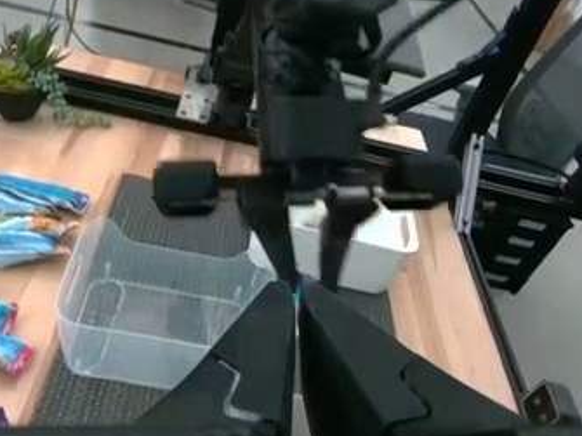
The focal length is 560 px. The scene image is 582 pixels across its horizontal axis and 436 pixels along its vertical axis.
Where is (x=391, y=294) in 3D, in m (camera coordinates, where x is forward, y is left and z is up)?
(0.652, -0.113, -0.086)

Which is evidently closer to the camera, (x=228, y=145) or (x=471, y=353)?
(x=471, y=353)

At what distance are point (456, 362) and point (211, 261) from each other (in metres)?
0.280

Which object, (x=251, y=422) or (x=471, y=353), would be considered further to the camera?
(x=471, y=353)

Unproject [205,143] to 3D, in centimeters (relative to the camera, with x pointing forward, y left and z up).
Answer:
(74.3, 11.5, 10.0)

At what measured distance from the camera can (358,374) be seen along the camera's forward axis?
7.0cm

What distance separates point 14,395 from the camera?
1.453 feet

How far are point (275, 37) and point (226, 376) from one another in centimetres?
27.5

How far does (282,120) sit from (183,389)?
0.249 m

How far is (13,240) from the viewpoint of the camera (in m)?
0.536

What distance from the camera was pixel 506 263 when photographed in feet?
3.548

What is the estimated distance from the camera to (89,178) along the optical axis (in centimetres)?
63.3

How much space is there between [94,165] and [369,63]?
0.430 m

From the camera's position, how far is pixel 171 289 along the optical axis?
560 mm

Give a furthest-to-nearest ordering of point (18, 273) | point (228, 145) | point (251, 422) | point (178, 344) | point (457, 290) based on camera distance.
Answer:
point (228, 145)
point (457, 290)
point (18, 273)
point (178, 344)
point (251, 422)

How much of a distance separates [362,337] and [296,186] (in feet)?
0.762

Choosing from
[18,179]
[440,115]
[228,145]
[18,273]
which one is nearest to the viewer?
[18,273]

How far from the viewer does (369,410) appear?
6.5 cm

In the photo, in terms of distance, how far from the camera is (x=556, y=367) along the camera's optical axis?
1.755 m

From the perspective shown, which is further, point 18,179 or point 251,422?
point 18,179

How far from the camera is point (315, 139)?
0.302 metres

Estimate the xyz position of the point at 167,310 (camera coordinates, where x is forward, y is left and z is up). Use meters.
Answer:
(0.541, 0.121, -0.089)

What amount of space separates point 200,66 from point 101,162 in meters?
0.258
